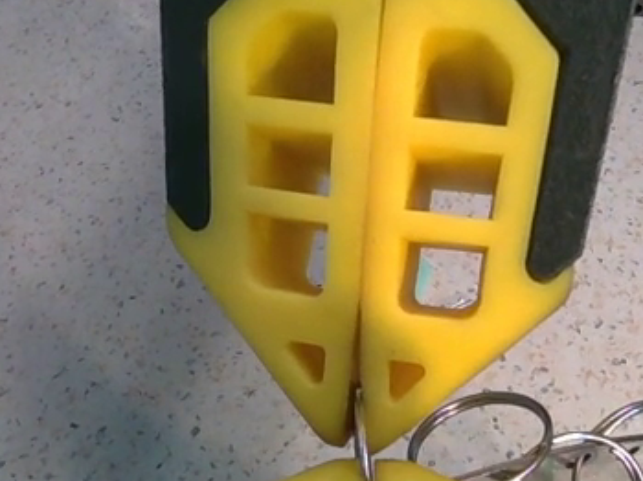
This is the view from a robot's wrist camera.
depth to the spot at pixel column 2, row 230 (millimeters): 353
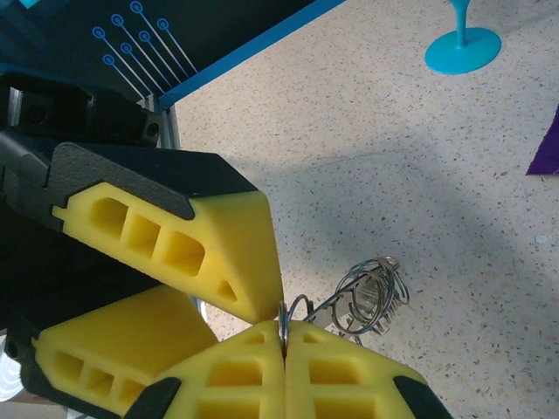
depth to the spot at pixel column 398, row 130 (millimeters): 355
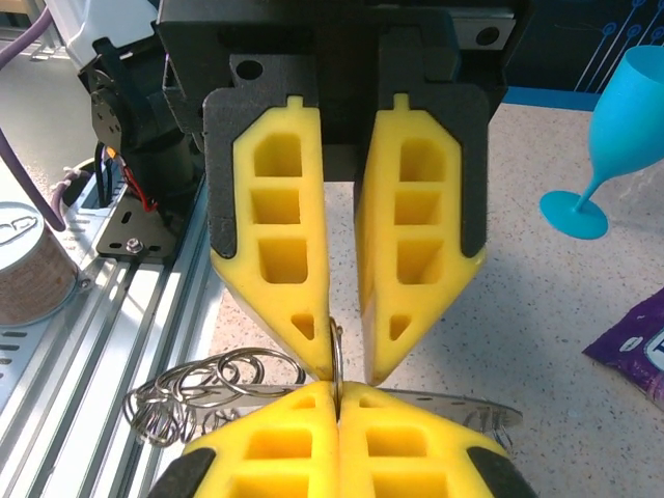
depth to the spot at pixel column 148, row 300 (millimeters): 341
